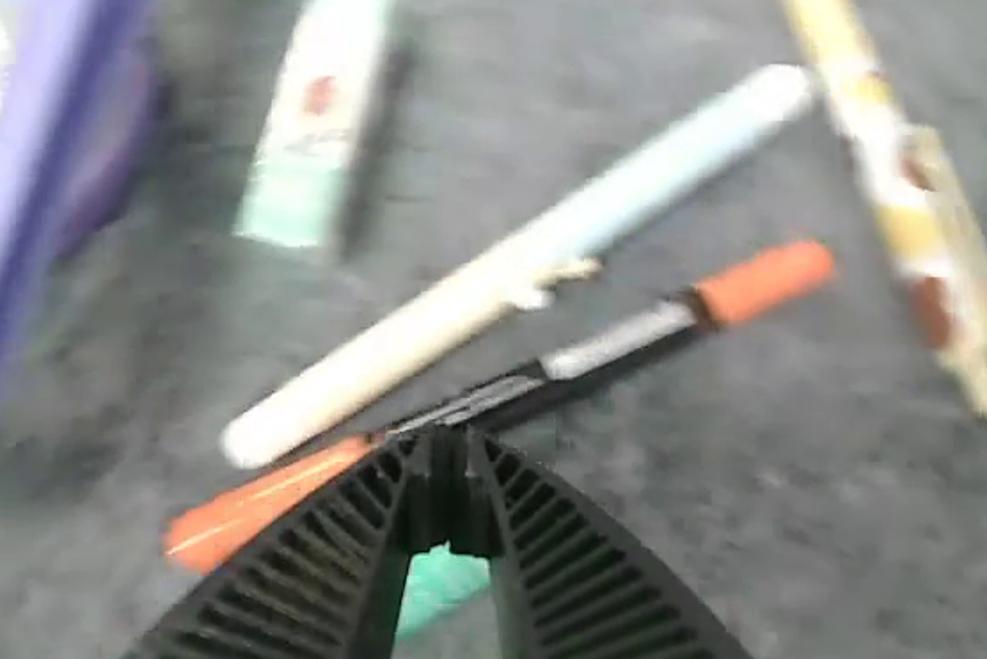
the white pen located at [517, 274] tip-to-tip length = 14.4cm
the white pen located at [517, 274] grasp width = 1.7cm
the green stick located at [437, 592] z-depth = 14.1cm
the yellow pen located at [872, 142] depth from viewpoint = 16.6cm
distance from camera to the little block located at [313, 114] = 16.5cm
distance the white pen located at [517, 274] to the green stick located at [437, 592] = 6.3cm
